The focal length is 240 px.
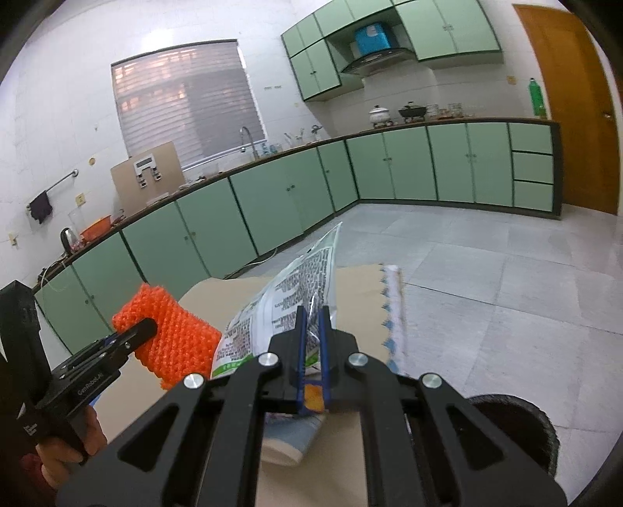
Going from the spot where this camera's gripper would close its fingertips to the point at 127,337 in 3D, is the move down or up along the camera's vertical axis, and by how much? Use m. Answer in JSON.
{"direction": "down", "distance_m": 0.032}

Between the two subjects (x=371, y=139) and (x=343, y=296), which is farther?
(x=371, y=139)

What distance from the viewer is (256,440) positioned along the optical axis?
49mm

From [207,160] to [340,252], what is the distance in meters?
1.484

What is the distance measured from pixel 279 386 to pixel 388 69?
2.872 meters

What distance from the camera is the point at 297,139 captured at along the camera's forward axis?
2.479 m

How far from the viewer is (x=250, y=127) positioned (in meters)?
2.139

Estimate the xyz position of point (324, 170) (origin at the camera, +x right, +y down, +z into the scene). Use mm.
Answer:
(104, -823, 2193)

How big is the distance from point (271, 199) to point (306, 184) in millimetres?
384

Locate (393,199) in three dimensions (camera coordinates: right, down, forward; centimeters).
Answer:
(81.1, -56.9, 226.8)

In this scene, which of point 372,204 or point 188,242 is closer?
point 188,242

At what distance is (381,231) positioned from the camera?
1814 mm

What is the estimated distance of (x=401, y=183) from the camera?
2107 millimetres

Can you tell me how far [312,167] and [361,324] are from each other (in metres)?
1.967

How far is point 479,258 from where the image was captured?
3.725ft

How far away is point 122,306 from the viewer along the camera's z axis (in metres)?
1.204

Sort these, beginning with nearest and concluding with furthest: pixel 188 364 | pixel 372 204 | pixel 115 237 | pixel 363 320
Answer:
1. pixel 188 364
2. pixel 363 320
3. pixel 115 237
4. pixel 372 204

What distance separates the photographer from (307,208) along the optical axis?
212.7cm

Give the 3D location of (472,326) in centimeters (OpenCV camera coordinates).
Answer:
(65.3, 28.7, 78.9)

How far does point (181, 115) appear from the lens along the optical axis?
167.0 cm

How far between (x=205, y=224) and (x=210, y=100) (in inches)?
52.62

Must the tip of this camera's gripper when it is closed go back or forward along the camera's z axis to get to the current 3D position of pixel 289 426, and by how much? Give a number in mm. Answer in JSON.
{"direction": "forward", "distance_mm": 62}

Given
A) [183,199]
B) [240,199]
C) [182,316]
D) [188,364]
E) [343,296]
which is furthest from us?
[240,199]

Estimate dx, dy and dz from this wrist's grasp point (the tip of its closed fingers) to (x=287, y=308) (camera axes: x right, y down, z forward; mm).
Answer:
(-16, -6, 5)

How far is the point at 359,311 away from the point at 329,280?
268 mm

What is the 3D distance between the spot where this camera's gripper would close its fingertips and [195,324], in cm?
12.2

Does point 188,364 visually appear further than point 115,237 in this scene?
No
